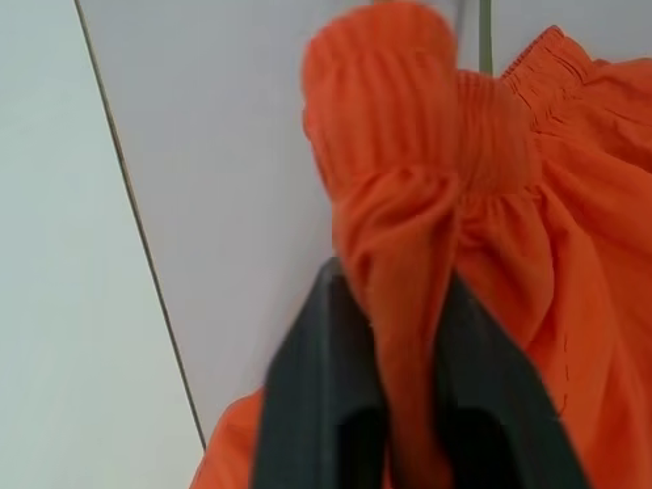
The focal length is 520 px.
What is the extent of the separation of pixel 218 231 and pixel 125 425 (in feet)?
0.376

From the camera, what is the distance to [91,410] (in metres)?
0.283

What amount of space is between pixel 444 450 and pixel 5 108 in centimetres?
36.6

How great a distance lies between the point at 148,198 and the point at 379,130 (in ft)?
0.811

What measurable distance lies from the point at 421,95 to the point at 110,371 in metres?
0.266

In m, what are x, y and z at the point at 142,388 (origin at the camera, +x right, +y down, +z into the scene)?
(-0.097, 0.077, 0.275)

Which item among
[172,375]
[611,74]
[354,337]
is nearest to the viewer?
[354,337]

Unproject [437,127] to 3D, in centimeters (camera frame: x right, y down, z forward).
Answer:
(1.5, -1.5, 6.8)

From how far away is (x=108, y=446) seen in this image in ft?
0.907

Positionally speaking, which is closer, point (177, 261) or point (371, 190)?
point (371, 190)

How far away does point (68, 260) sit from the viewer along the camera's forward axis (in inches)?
11.84

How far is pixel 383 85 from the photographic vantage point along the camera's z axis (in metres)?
0.068

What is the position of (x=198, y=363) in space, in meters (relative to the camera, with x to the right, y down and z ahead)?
(-0.065, 0.062, 0.268)

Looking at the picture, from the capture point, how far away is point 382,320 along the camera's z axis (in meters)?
0.065

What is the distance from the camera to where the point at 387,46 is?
70 mm

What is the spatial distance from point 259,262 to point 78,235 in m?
0.117

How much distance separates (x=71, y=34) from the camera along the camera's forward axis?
324 mm

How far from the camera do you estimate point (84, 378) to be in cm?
28.7

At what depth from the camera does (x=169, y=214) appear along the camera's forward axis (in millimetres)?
285

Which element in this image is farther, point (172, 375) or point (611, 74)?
point (172, 375)

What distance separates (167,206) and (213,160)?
36mm

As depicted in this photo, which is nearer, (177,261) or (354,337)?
(354,337)

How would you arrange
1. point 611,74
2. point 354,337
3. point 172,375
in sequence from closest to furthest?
point 354,337 < point 611,74 < point 172,375
